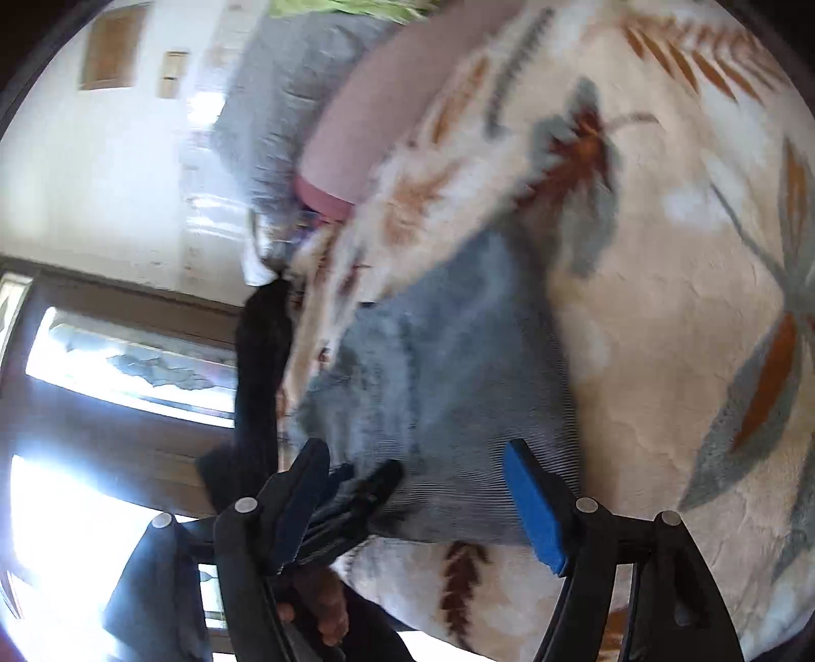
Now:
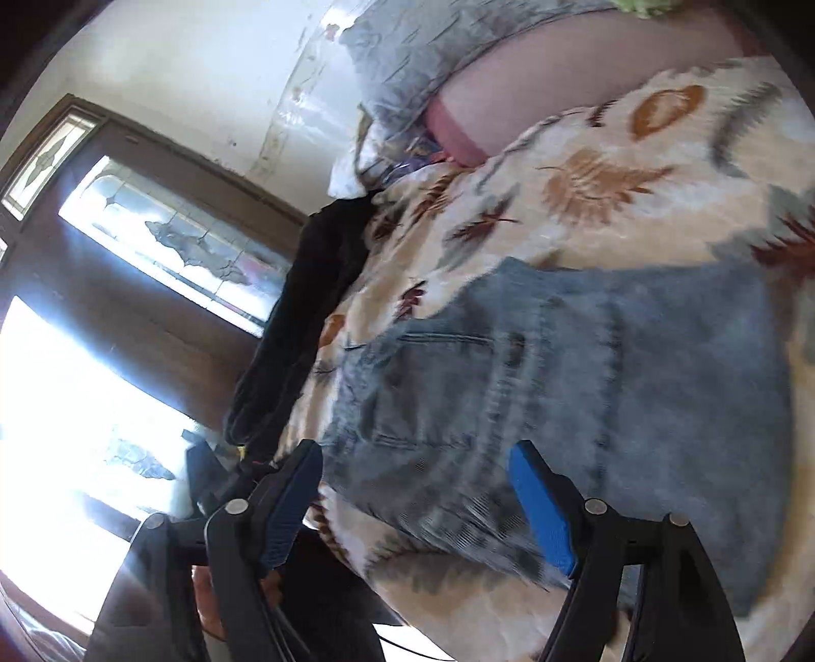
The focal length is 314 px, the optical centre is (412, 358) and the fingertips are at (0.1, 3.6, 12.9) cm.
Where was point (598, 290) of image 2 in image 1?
[397, 308]
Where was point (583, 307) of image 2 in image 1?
[388, 327]
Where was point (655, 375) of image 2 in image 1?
[436, 357]
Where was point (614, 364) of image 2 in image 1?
[410, 363]
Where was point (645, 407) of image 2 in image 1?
[433, 388]
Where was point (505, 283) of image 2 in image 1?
[358, 325]
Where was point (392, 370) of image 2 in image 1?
[311, 421]
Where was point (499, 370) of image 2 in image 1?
[363, 395]
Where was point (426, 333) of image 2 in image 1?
[322, 385]
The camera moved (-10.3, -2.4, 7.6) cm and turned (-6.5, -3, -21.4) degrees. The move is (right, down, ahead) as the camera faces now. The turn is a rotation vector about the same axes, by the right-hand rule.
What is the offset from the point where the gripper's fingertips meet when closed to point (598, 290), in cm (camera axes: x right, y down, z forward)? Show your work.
Match in image 1: (397, 308)
Lens distortion: too large to triangulate
Depth ≈ 17.7 cm
Right of the camera ≈ 12.3 cm
Down from the camera ≈ -4.5 cm
From the fingertips = (right, down, depth) - fingertips = (12.3, -4.5, 17.7) - (0.1, 3.6, 12.9) = (12.2, -8.1, 4.8) cm
Between the fingers? no
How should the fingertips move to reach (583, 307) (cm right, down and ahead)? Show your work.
Match in image 1: (388, 327)
Lens distortion: too large to triangulate
Depth ≈ 18.0 cm
Right of the camera ≈ 11.1 cm
Down from the camera ≈ -3.3 cm
From the fingertips = (right, down, depth) - fingertips = (11.1, -3.3, 18.0) - (0.1, 3.6, 12.9) = (11.0, -6.9, 5.1) cm
Between the fingers? no
